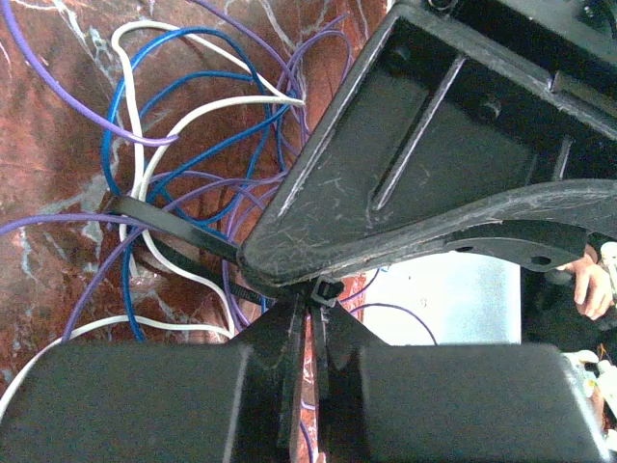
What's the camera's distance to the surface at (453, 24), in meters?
Roughly 0.100 m.
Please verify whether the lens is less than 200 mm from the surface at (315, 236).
Yes.
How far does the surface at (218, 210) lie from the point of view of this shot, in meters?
Maybe 0.154 m.
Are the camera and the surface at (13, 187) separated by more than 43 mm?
Yes.
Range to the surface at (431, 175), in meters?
About 0.104 m from the camera.
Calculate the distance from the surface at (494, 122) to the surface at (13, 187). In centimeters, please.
Looks like 13.5 cm.
